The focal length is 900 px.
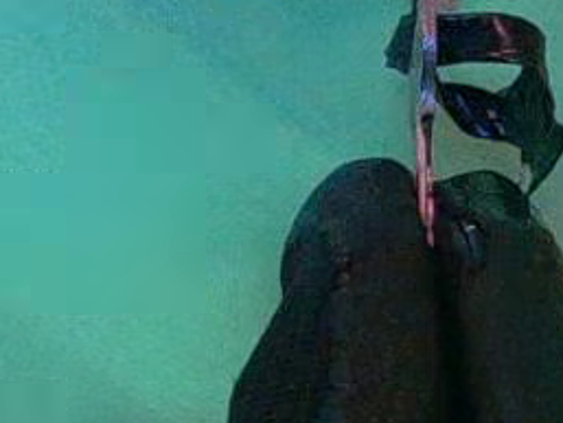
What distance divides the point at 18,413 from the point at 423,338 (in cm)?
8.5

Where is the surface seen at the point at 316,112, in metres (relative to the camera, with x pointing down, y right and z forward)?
(-0.014, 0.005, 0.127)

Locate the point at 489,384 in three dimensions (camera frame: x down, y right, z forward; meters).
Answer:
(0.013, 0.015, 0.065)

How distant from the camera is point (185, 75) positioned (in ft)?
0.41

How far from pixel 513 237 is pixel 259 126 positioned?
0.06 metres

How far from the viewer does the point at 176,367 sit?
137 mm

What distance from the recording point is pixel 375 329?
0.07 meters

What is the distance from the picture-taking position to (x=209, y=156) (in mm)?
128

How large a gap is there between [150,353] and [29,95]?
0.136 feet

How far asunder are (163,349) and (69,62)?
0.145ft

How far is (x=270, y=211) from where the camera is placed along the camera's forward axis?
13.1 centimetres

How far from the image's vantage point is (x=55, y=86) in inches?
4.90

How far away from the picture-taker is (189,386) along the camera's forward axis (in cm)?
13.8

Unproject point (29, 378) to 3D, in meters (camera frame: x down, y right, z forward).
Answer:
(0.024, -0.036, 0.136)

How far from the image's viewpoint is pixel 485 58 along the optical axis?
0.11 meters

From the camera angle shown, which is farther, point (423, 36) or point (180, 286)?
point (180, 286)

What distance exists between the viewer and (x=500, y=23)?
0.364 feet

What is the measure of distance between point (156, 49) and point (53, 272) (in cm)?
3.5
